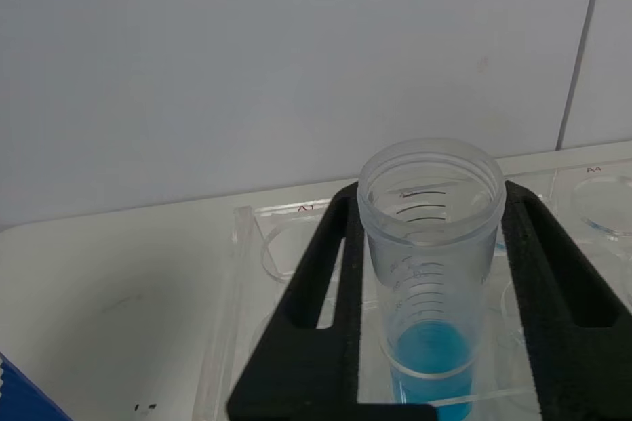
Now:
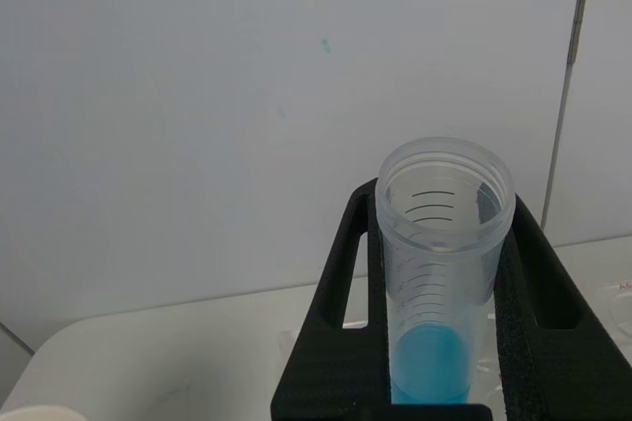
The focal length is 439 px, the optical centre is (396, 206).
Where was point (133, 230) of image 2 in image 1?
[61, 105]
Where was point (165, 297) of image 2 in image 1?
[114, 199]
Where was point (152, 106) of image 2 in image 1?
out of view
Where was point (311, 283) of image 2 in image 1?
[288, 185]
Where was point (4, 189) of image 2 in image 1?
out of view
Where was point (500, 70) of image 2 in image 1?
out of view
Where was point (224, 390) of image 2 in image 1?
[182, 301]
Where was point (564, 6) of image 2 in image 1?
out of view
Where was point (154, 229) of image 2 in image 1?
[88, 105]
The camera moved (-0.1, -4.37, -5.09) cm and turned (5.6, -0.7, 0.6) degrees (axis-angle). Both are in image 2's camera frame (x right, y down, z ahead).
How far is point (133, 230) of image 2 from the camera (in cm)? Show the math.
Match in image 1: (61, 105)
Lens distortion: small
Without the rotation = (61, 105) rotated by (-5.6, 0.7, -0.6) degrees = (74, 153)
Shift in y = 153 - 230 = -77 px
Pixels from centre = 153 - 206 = -53 px
Depth = (focal length · move down - pixels from centre · move ahead) / shift = (439 · (-4.37) - (-53) · (-5.09)) / (-77) = (-1918.43 - 269.77) / (-77) = -2188.2 / (-77) = 28.4 cm
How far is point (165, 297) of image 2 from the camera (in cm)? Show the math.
Match in image 1: (114, 199)
Lens distortion: small
Without the rotation = (114, 199) rotated by (-5.6, 0.7, -0.6) degrees = (121, 245)
Shift in y = 245 - 297 = -52 px
Pixels from centre = 245 - 206 = 39 px
Depth = (focal length · move down - pixels from centre · move ahead) / shift = (439 · (-4.37) - 39 · (-5.09)) / (-52) = (-1918.43 - (-198.51)) / (-52) = -1719.92 / (-52) = 33.1 cm
